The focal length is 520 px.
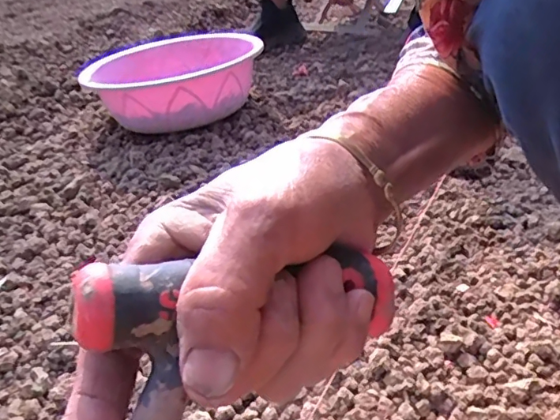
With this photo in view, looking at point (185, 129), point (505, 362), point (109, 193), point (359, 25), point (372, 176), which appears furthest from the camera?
point (359, 25)

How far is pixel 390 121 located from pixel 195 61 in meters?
1.010

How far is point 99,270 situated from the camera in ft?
0.518

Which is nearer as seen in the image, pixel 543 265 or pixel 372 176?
pixel 372 176

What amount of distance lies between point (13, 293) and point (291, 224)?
0.625 m

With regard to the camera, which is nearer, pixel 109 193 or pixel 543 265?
pixel 543 265

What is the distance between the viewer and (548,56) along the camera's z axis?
20.4cm

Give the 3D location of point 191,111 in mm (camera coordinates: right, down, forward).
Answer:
(-165, -183, 973)

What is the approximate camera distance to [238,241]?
0.518 feet

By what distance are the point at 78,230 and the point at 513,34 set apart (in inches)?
27.40

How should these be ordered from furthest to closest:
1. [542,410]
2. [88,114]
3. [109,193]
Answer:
[88,114]
[109,193]
[542,410]

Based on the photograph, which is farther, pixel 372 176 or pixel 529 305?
pixel 529 305

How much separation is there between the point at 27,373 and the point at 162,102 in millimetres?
537

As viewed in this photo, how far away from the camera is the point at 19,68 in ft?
4.268

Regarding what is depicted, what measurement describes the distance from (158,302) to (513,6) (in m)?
0.179

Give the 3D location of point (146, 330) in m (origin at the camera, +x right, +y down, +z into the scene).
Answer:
(-0.041, 0.037, 0.158)

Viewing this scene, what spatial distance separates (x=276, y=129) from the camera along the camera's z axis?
39.36 inches

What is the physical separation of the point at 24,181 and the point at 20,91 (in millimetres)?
421

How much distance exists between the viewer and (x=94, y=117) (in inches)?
45.46

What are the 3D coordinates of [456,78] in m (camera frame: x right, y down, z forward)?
(0.099, -0.074, 0.294)

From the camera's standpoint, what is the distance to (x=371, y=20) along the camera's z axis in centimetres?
161.9

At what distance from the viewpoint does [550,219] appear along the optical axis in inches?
27.08

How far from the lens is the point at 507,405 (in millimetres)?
465
